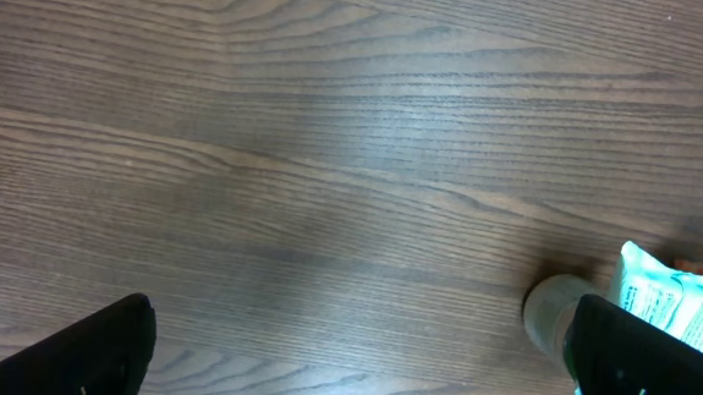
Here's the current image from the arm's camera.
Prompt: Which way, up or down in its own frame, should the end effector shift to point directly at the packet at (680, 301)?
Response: You'd move down.

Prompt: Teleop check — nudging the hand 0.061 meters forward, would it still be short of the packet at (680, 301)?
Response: yes

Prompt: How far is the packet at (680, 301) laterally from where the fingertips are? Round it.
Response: Looks like 0.24 meters right.

